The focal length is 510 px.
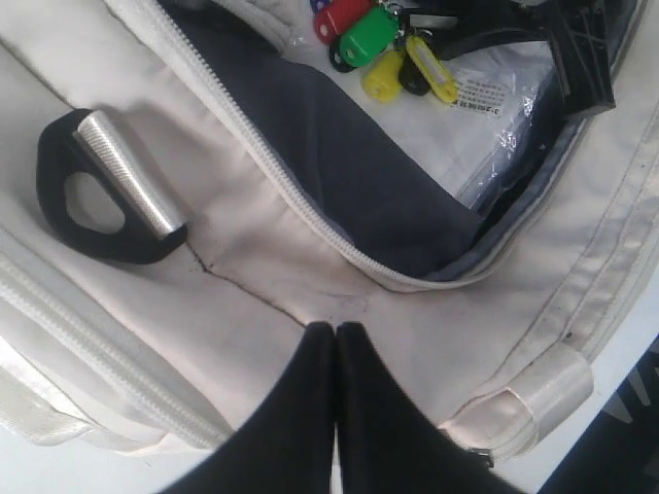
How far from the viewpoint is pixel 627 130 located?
30.9cm

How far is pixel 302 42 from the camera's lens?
29.8 cm

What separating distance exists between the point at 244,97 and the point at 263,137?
0.81 inches

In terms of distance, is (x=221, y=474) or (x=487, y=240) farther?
(x=487, y=240)

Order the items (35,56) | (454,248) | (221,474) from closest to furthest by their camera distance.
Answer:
(221,474)
(35,56)
(454,248)

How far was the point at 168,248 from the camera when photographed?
0.510ft

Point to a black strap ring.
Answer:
(102, 195)

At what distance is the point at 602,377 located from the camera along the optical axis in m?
0.444

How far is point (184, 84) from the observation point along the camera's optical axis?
153mm

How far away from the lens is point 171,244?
155 millimetres

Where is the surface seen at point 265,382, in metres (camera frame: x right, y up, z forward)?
(-0.017, -0.044, 0.142)

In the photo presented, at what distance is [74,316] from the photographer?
0.132 meters

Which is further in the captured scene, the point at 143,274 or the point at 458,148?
the point at 458,148

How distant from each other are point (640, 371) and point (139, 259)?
2.066 ft

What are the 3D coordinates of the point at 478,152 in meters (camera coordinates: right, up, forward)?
(0.093, 0.044, 0.314)

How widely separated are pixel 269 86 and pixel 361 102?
123 mm

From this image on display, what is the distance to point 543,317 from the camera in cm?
23.1

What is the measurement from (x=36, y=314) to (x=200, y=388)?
0.150ft
